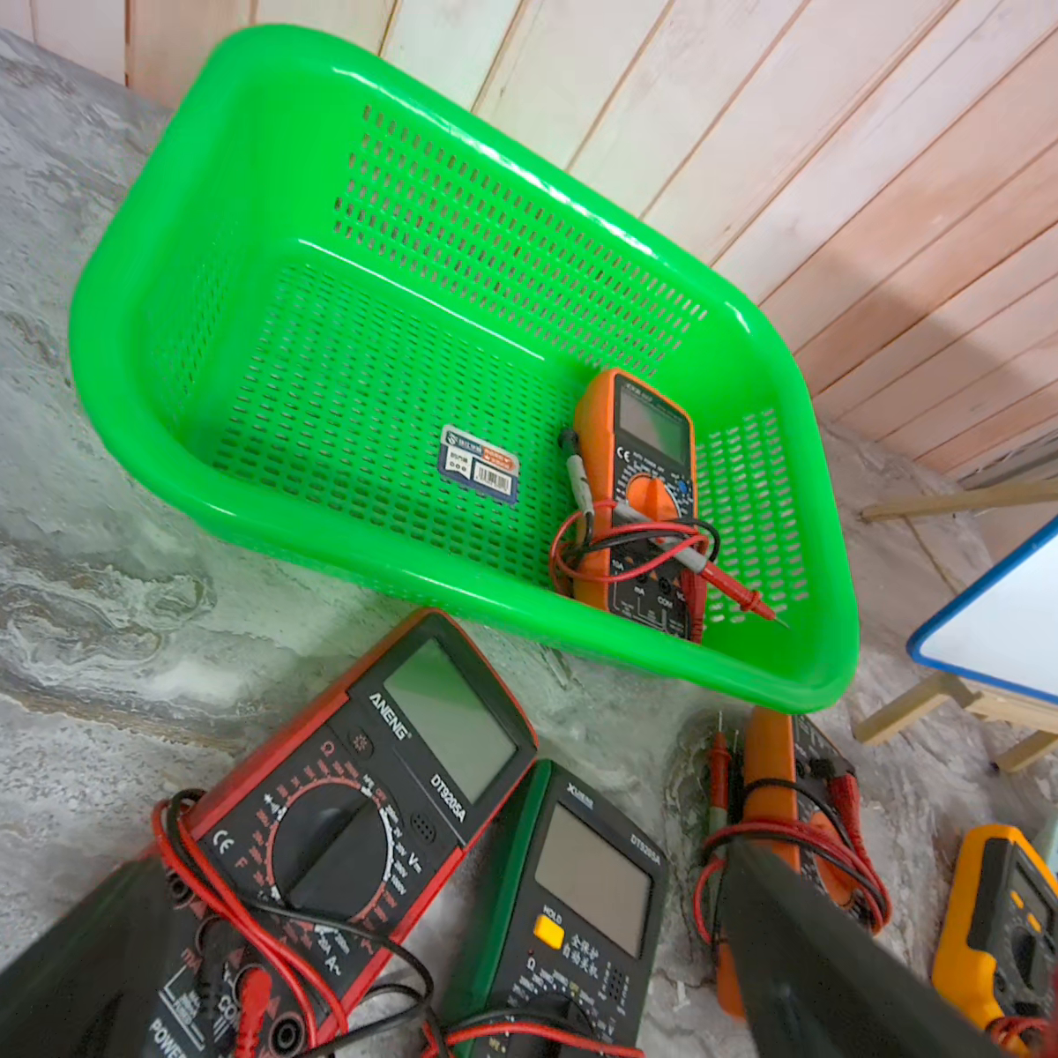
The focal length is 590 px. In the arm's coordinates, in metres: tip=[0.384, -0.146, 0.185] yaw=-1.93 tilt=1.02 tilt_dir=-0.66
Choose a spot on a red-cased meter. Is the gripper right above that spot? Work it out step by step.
Red-cased meter: at (341, 824)
Where the gripper would land: (275, 876)
Offset right in the image ≈ 0.022 m
Offset up in the image ≈ 0.015 m
Image right, in the arm's axes = (cos(yaw), sin(yaw)) = (cos(-1.93), sin(-1.93)) = (-0.352, -0.936)
Image up, in the arm's axes = (-sin(yaw), cos(yaw)) = (0.936, -0.352)
Move = offset right · image right + offset up · image up = 0.022 · (-0.352, -0.936) + 0.015 · (0.936, -0.352) = (0.006, -0.026) m
New position = tip + move = (0.384, -0.146) + (0.006, -0.026) = (0.390, -0.172) m
Length of the move = √(0.006² + (-0.026)²) = 0.027 m
Lined up (within 0.02 m)? 0.027 ≥ 0.02, so no
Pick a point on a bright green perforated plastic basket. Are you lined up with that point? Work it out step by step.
Bright green perforated plastic basket: at (353, 280)
Where the gripper would land: (275, 876)
Offset right in the image ≈ 0.011 m
Offset up in the image ≈ 0.306 m
Image right, in the arm's axes = (cos(yaw), sin(yaw)) = (cos(-1.93), sin(-1.93)) = (-0.352, -0.936)
Image up, in the arm's axes = (-sin(yaw), cos(yaw)) = (0.936, -0.352)
Move = offset right · image right + offset up · image up = 0.011 · (-0.352, -0.936) + 0.306 · (0.936, -0.352) = (0.283, -0.118) m
New position = tip + move = (0.384, -0.146) + (0.283, -0.118) = (0.667, -0.264) m
Length of the move = √(0.283² + (-0.118)²) = 0.307 m
Lined up (within 0.02 m)? 0.307 ≥ 0.02, so no
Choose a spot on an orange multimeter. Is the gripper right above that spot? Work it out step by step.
Orange multimeter: at (635, 431)
Where the gripper would land: (275, 876)
Offset right in the image ≈ 0.186 m
Offset up in the image ≈ 0.228 m
Image right, in the arm's axes = (cos(yaw), sin(yaw)) = (cos(-1.93), sin(-1.93)) = (-0.352, -0.936)
Image up, in the arm's axes = (-sin(yaw), cos(yaw)) = (0.936, -0.352)
Move = offset right · image right + offset up · image up = 0.186 · (-0.352, -0.936) + 0.228 · (0.936, -0.352) = (0.148, -0.254) m
New position = tip + move = (0.384, -0.146) + (0.148, -0.254) = (0.532, -0.400) m
Length of the move = √(0.148² + (-0.254)²) = 0.294 m
Lined up (within 0.02 m)? 0.294 ≥ 0.02, so no
